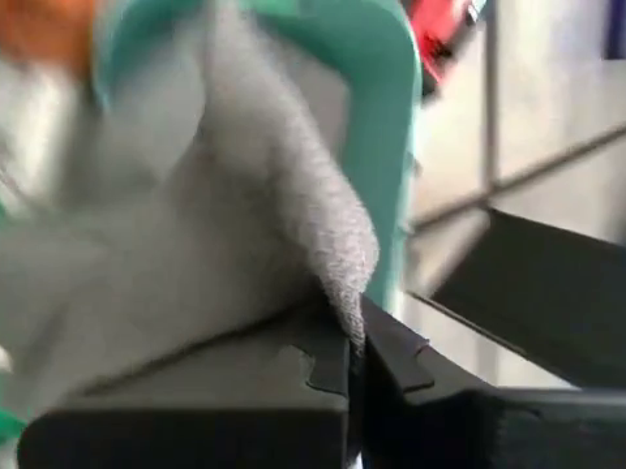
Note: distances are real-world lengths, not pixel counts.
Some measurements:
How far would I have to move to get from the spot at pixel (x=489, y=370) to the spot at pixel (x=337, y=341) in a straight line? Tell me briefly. About 2.45 m apart.
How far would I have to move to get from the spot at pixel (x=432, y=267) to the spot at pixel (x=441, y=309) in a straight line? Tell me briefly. About 0.18 m apart.
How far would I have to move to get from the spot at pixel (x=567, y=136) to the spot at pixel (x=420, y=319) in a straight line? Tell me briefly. About 1.30 m apart.
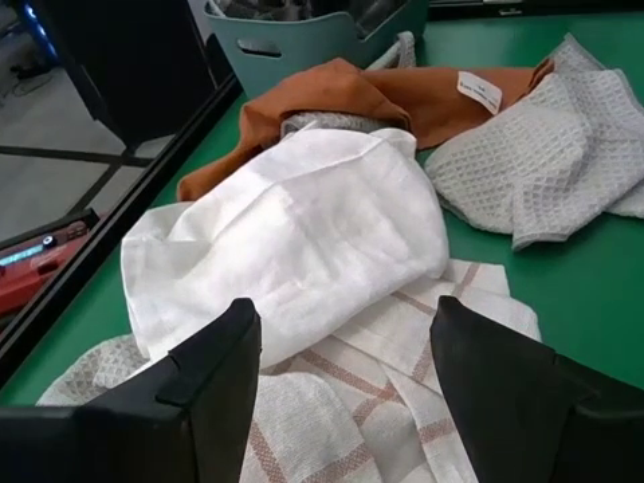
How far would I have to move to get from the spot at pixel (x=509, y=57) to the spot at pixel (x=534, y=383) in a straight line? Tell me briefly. About 0.54 m apart.
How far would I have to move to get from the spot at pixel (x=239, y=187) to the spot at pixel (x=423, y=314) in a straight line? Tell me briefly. About 0.15 m apart.
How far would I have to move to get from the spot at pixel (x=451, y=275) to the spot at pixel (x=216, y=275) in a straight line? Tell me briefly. About 0.17 m apart.
